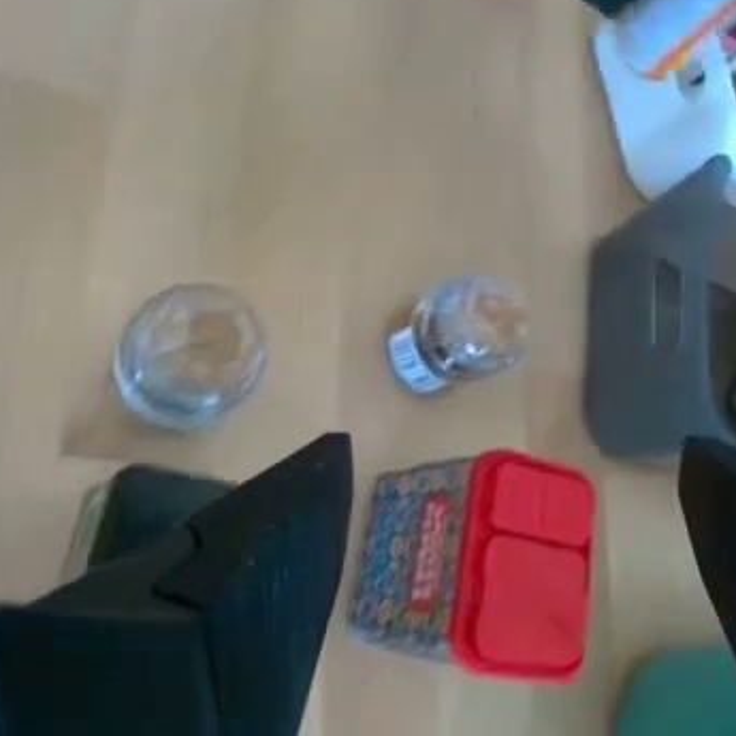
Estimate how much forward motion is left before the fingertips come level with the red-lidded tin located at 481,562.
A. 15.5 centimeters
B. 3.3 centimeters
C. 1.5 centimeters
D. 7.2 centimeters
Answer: D.
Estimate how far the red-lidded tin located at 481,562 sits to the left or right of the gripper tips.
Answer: 0.4 centimeters left
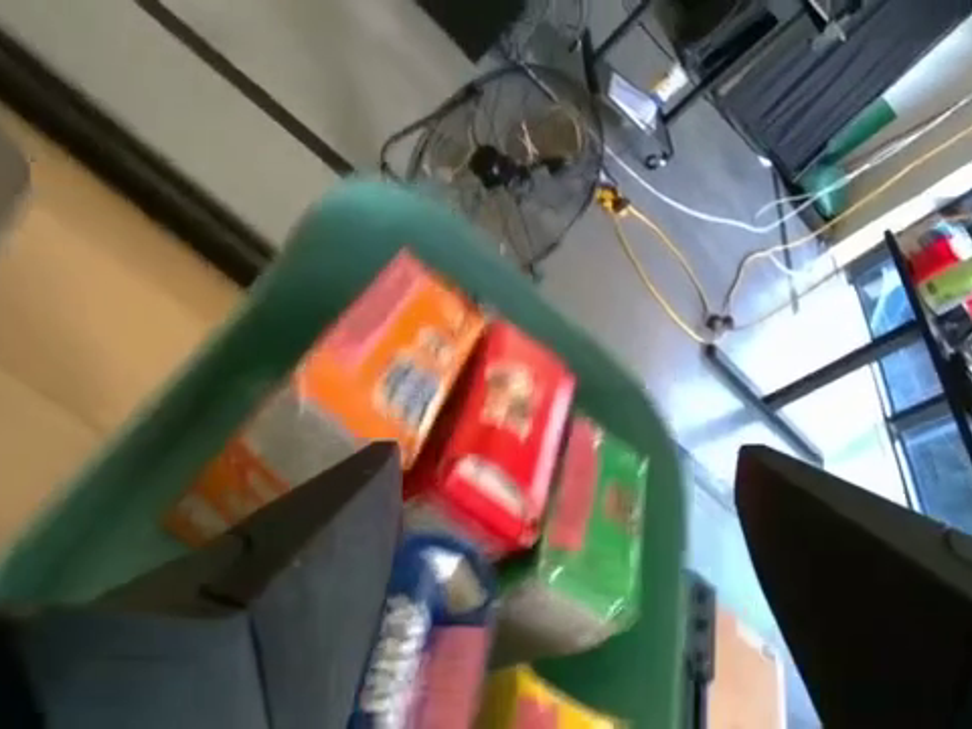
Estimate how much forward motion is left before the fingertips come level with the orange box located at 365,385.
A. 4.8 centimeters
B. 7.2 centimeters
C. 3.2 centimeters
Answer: B.
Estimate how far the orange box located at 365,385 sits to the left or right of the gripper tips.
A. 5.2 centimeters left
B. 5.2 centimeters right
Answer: A.
